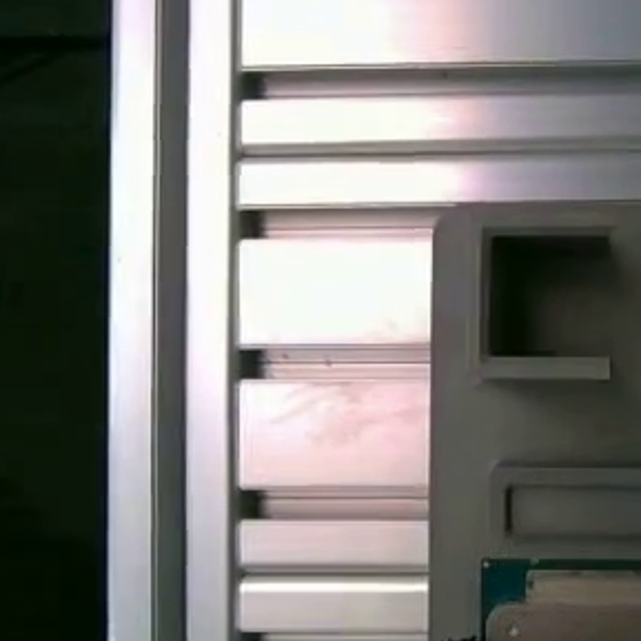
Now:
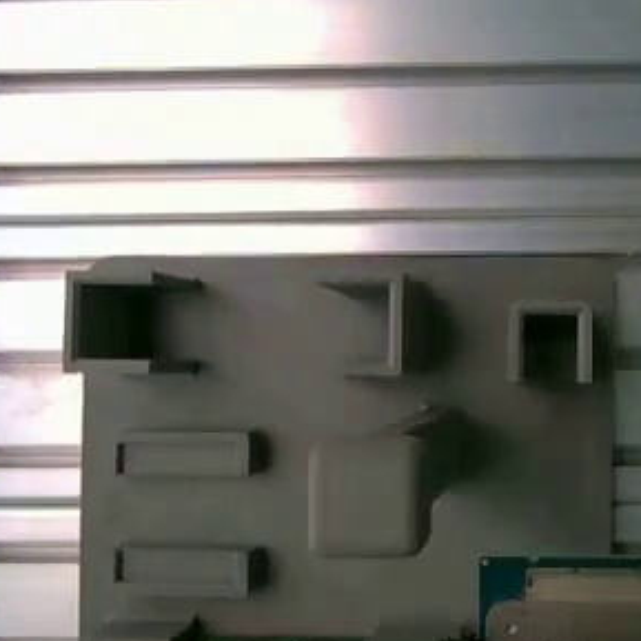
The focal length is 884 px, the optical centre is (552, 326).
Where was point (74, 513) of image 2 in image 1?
[415, 589]
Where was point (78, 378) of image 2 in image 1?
[423, 385]
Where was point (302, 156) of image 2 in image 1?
out of view
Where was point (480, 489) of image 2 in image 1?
out of view
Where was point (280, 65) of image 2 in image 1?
out of view
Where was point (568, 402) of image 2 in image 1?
out of view
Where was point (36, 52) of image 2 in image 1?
out of view
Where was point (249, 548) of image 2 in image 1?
out of view
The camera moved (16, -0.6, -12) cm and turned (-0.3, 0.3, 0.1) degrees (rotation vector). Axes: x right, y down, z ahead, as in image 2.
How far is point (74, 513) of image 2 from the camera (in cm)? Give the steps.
Same point in image 1: (415, 589)
Lens distortion: small
Corrected for the turn = (415, 589) rotated by (0.3, -0.3, -0.1) degrees = (411, 584)
Shift in x = 411 - 74 = 337 px
Pixels from centre = 411 - 552 = -141 px
Depth = (focal length · move right - pixels from centre · move ahead) / shift = (884 · 16 - (-141) · (-12)) / 337 = (14144 - 1692) / 337 = 12452 / 337 = 36.9 cm
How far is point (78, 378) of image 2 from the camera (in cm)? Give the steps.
Same point in image 1: (423, 385)
Lens distortion: small
Corrected for the turn = (423, 385) rotated by (0.3, -0.3, -0.1) degrees = (418, 381)
Shift in x = 418 - 78 = 340 px
Pixels from centre = 418 - 552 = -134 px
Depth = (focal length · move right - pixels from centre · move ahead) / shift = (884 · 16 - (-134) · (-12)) / 340 = (14144 - 1608) / 340 = 12536 / 340 = 36.9 cm
